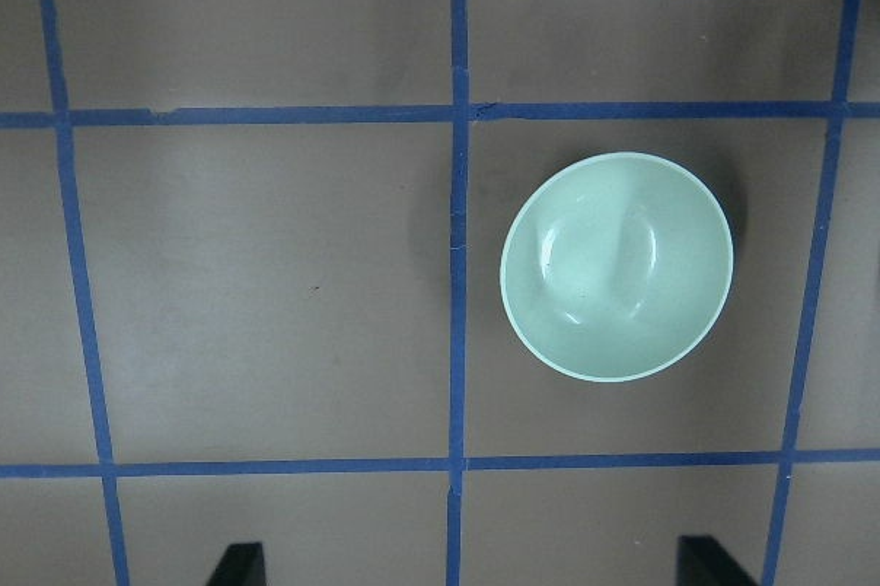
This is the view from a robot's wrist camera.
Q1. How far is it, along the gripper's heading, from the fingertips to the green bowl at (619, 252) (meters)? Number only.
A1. 0.289

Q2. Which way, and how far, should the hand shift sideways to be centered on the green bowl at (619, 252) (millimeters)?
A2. 119 right

